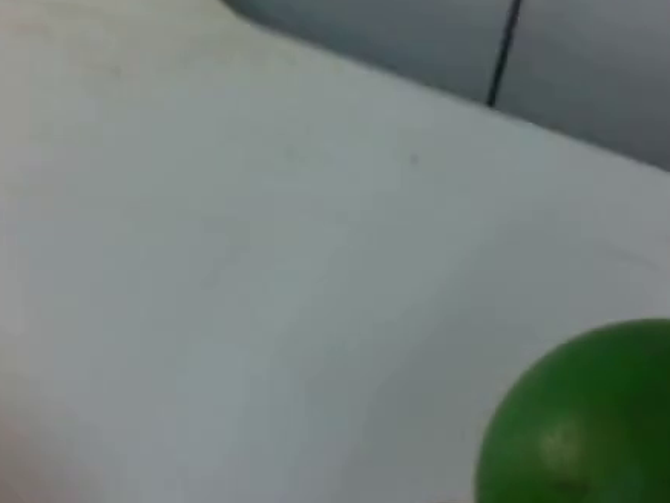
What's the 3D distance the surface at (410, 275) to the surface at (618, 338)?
Roughly 6.5 in in a straight line.

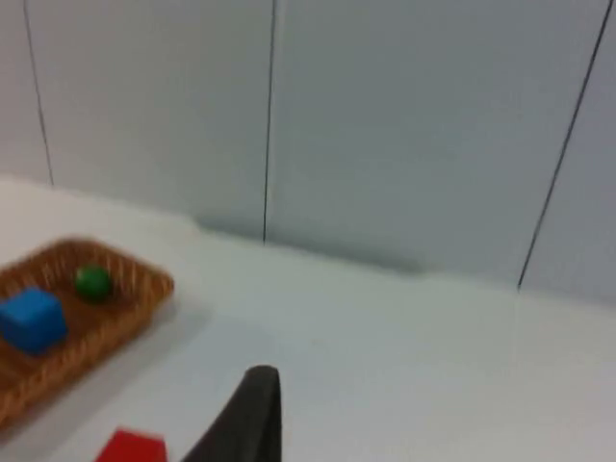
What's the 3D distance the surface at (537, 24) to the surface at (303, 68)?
Roughly 11.5 in in a straight line.

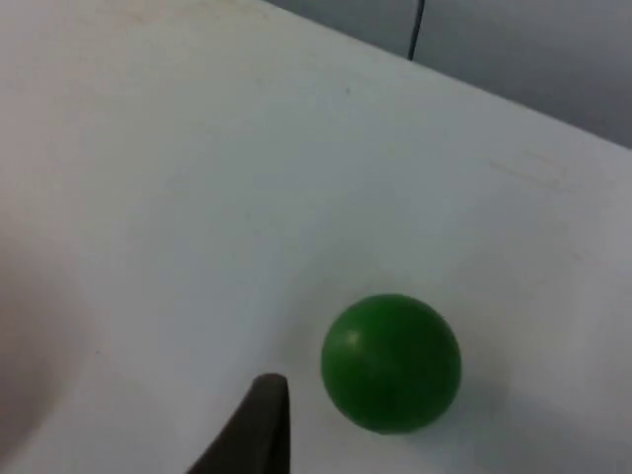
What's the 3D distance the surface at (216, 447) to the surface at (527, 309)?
Roughly 6.5 in in a straight line.

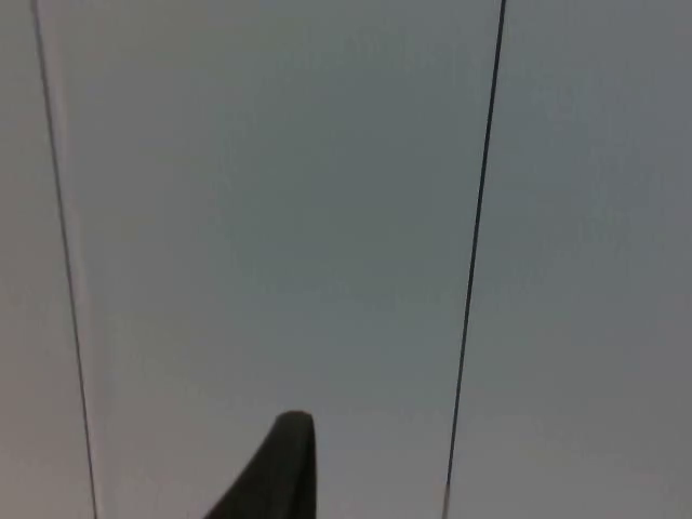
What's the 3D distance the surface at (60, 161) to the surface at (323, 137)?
Roughly 9.7 in in a straight line.

